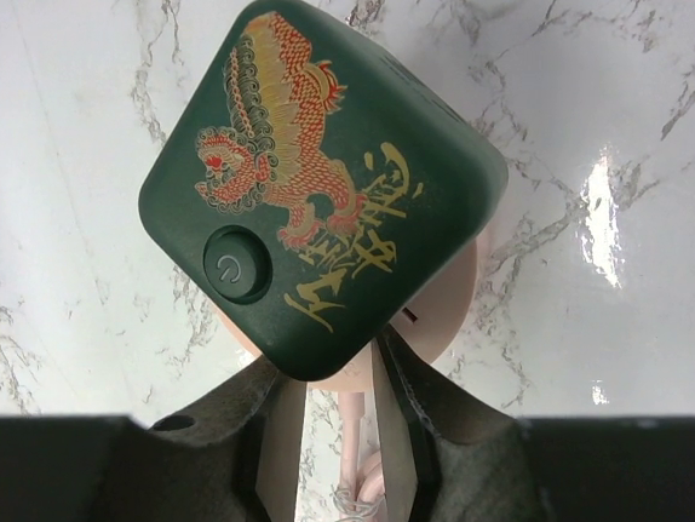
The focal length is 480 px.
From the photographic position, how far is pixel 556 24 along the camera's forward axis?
0.450ft

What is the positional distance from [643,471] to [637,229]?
0.440 feet

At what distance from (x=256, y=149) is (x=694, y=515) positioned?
75mm

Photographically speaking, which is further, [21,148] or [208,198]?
[21,148]

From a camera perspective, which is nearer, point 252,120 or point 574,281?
point 252,120

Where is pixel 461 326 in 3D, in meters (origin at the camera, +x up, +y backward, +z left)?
(-0.024, -0.172, -0.042)

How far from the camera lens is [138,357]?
0.787ft

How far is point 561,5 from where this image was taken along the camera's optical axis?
13.5cm

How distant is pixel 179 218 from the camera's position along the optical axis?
93mm

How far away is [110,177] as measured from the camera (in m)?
0.21

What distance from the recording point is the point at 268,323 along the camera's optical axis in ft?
0.30

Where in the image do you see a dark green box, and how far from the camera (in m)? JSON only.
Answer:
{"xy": [325, 179], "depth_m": 0.081}

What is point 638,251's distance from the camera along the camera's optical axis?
0.476 feet

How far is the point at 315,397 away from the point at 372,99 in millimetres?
157

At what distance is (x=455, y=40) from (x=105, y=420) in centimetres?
14.9

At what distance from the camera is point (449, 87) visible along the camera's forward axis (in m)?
0.15

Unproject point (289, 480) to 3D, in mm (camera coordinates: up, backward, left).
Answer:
(-46, -99, 12)
